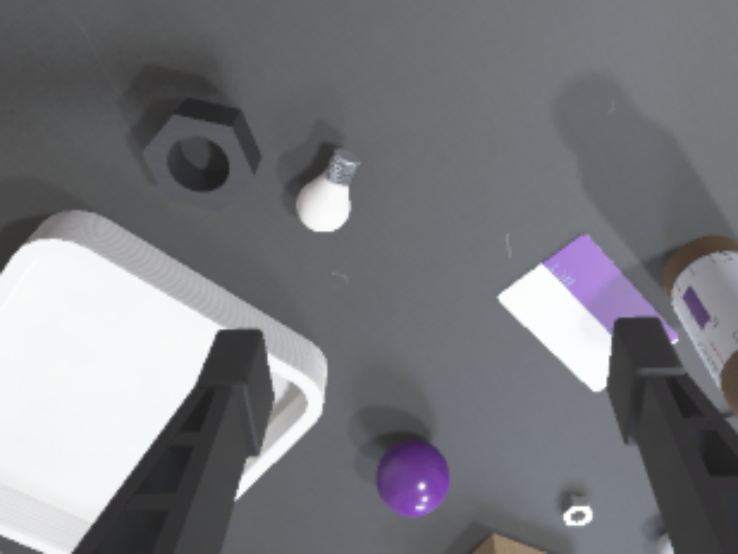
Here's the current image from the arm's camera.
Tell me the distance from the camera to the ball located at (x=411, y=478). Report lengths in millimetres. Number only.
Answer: 372
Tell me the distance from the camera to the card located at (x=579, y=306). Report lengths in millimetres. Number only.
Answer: 349
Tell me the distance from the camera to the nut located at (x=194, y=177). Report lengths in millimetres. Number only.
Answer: 310
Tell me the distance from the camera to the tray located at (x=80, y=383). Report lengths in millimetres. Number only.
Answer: 383
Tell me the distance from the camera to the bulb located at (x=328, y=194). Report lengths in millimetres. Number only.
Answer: 301
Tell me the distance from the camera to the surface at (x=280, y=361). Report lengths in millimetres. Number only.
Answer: 342
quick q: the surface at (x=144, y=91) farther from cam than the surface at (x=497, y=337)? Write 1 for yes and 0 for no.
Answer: 0
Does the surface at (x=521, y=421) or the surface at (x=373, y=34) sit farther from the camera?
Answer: surface at (x=521, y=421)
